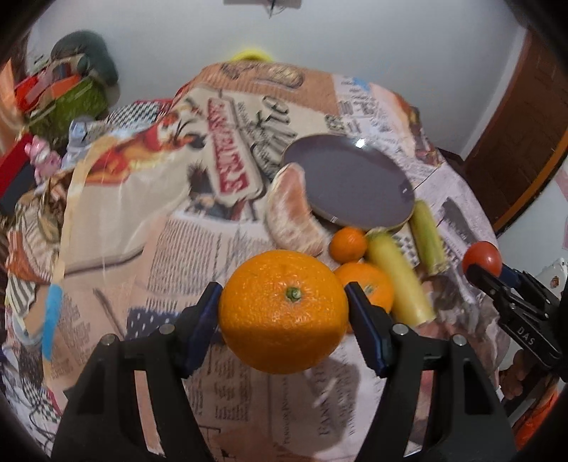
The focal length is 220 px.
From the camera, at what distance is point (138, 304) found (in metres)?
0.162

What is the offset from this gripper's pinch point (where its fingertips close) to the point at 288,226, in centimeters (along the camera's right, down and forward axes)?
(0.4, -3.7, 8.2)

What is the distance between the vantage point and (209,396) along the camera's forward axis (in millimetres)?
129

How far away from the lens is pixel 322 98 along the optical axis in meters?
0.472

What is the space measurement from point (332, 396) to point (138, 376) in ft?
0.557

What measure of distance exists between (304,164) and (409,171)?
8.36 inches

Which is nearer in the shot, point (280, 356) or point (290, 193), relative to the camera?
point (280, 356)

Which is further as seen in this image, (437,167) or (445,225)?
(437,167)

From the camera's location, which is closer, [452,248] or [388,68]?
[452,248]

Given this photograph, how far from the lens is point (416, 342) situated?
62mm

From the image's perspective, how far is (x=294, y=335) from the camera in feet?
0.270

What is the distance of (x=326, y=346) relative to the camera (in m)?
0.086

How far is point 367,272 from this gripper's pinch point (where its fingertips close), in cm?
8.0

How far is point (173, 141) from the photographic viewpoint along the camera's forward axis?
262 millimetres

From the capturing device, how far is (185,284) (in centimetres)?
17.9

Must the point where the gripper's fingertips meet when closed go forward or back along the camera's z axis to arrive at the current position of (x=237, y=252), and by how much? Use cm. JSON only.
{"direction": "forward", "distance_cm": 8.0}

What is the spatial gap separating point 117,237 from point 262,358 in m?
0.222

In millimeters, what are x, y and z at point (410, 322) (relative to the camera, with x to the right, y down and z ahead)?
(111, 82, 157)

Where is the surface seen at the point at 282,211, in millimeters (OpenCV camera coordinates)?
(-2, -18, 218)

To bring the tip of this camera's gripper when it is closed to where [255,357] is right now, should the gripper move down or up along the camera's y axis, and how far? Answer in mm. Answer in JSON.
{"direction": "down", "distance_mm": 22}

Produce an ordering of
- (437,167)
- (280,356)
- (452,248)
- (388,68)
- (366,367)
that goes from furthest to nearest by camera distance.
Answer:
1. (388,68)
2. (437,167)
3. (452,248)
4. (366,367)
5. (280,356)

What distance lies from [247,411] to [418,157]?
1.708 ft

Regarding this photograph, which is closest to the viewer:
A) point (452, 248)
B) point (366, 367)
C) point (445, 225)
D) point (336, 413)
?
point (336, 413)

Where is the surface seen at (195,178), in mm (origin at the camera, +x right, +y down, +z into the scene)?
(-110, -62, 249)

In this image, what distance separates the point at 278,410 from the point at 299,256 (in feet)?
0.425

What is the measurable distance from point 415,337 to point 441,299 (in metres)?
0.208

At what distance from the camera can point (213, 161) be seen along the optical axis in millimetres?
267
